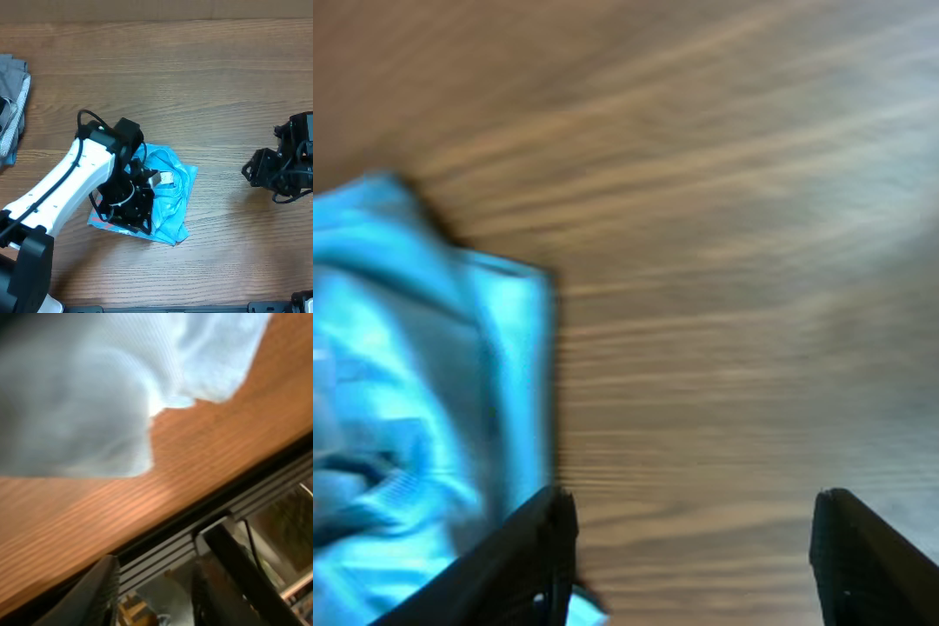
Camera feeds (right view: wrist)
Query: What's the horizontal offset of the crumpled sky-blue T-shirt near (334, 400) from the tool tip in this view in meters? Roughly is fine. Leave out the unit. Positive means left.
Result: 0.17
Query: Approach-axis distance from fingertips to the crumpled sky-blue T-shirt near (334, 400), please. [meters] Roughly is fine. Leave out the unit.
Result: 0.15
